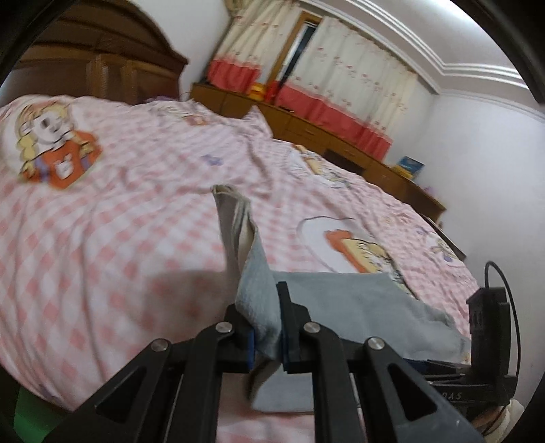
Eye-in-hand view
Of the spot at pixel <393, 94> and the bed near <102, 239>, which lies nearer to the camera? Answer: bed near <102, 239>
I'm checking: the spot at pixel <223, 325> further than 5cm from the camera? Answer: yes
